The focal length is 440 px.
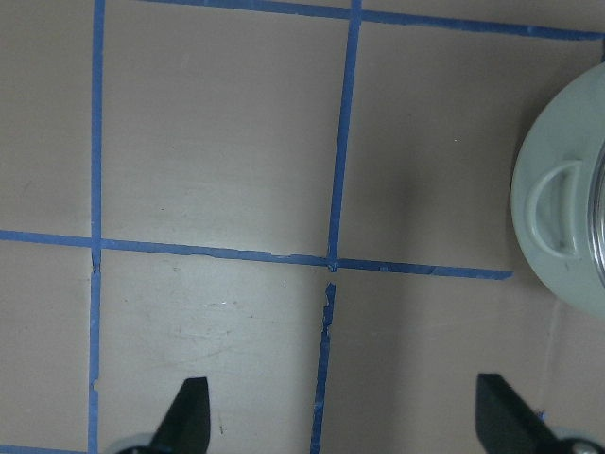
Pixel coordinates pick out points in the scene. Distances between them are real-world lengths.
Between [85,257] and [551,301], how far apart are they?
477 millimetres

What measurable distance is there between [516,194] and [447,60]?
0.465 feet

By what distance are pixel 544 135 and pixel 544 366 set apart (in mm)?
248

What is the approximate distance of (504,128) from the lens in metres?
0.42

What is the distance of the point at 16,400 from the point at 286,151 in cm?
38.9

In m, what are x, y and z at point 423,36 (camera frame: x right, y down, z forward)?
(0.112, -0.181, 0.412)

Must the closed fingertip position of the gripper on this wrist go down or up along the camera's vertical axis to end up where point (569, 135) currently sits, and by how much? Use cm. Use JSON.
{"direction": "up", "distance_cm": 12.9}

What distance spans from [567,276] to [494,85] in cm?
19.0

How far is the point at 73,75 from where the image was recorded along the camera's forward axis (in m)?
0.41

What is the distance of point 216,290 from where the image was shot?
44.6 cm

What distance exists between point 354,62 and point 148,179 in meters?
0.23

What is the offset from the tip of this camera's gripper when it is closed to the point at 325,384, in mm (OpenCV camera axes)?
(9, 107, 303)

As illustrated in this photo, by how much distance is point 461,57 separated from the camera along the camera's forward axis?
415 millimetres

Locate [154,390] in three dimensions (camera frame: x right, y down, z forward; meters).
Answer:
(-0.159, 0.170, 0.463)

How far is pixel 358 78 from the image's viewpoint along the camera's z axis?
417 millimetres

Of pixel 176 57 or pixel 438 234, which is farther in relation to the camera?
pixel 438 234

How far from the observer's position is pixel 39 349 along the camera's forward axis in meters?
0.46

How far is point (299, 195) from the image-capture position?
43.3 cm

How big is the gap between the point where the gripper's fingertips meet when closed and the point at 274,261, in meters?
0.29

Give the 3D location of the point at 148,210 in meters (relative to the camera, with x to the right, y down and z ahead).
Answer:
(-0.155, -0.018, 0.434)

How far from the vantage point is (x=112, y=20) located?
0.41m

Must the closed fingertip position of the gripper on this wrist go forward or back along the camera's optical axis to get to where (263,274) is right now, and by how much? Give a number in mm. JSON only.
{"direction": "forward", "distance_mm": 284}

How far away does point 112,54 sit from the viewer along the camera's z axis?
0.41m

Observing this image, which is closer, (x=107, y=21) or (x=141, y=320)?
(x=107, y=21)
